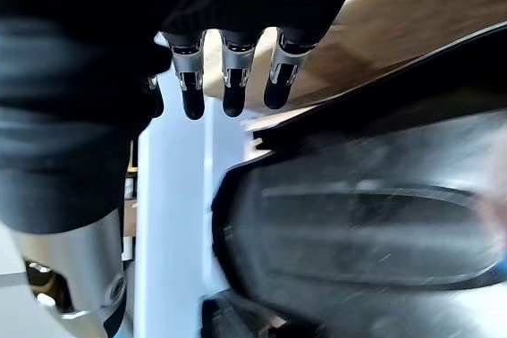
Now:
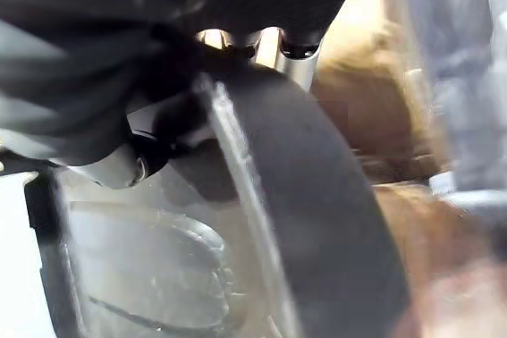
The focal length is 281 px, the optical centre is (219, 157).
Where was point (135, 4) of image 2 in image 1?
on the gripper
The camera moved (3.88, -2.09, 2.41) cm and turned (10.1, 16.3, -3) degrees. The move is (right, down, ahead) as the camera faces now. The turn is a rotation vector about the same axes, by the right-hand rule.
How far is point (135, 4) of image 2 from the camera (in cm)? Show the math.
Match in image 1: it moves with the camera, so can't triangulate
Depth by eye ≈ 5.4 cm
